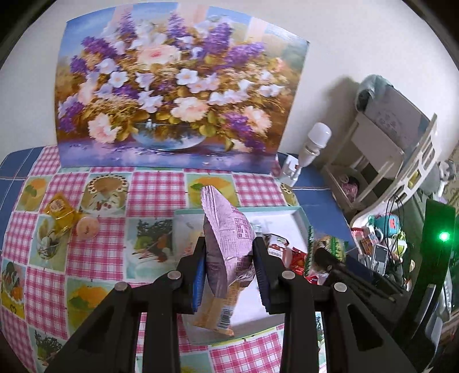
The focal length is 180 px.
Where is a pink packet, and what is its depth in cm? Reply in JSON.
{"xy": [228, 232], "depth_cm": 10.8}
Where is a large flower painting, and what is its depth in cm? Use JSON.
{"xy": [163, 84], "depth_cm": 28.9}
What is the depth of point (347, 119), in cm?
50.5
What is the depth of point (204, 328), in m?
0.22
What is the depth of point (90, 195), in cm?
29.9
